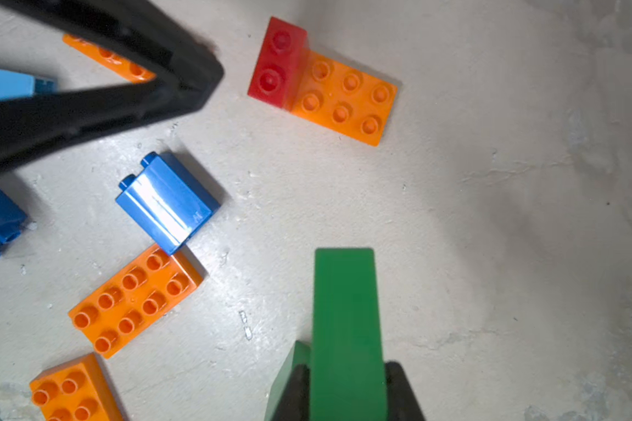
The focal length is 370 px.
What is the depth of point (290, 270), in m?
0.212
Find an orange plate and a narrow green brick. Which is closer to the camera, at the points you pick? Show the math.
Orange plate: at (71, 392), depth ~ 19.8 cm
Narrow green brick: at (349, 392), depth ~ 8.0 cm
Depths: 8.0 < 19.8
Closer: narrow green brick
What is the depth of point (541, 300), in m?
0.223
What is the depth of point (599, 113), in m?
0.212
